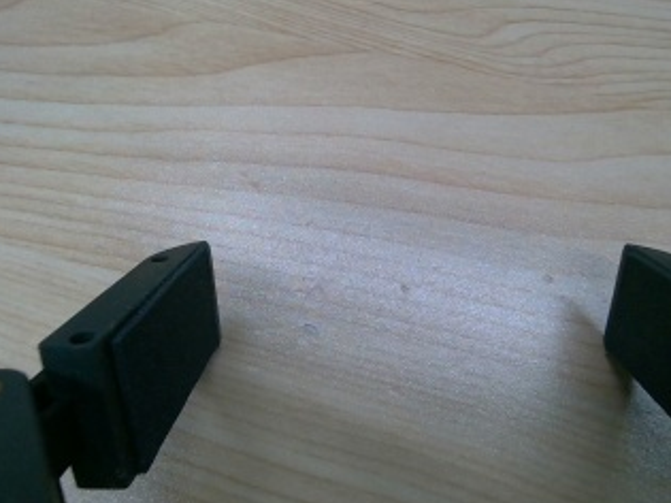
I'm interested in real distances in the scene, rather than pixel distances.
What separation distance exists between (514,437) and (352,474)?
0.032 m

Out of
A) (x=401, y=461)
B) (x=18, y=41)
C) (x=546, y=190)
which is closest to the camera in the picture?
(x=401, y=461)

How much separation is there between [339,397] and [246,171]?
6.1cm

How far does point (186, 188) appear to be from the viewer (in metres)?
0.118

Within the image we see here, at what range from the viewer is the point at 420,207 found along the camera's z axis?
0.363ft

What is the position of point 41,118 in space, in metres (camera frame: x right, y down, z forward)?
(-0.080, -0.036, 0.132)

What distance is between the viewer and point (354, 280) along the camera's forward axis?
4.07 inches

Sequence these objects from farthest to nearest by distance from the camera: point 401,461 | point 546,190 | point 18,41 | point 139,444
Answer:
point 18,41, point 546,190, point 401,461, point 139,444

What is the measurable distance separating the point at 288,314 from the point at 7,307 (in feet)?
0.203

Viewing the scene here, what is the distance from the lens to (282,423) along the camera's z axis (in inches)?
3.59

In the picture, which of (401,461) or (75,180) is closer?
(401,461)

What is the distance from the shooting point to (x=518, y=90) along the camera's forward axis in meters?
0.126

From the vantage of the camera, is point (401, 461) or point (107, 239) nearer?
point (401, 461)

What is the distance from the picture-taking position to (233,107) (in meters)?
0.130

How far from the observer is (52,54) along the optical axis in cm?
14.4

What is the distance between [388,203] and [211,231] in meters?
0.043

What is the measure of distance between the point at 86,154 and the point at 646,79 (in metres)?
0.155

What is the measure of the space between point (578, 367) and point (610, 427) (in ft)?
0.040

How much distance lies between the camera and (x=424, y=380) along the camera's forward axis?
0.303 feet

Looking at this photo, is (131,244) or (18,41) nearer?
(131,244)

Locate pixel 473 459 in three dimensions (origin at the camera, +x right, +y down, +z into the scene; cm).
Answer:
(2.6, 3.9, 8.5)

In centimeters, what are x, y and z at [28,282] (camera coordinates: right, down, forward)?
(-6.9, 0.7, 11.0)

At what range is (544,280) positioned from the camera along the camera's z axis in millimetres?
100
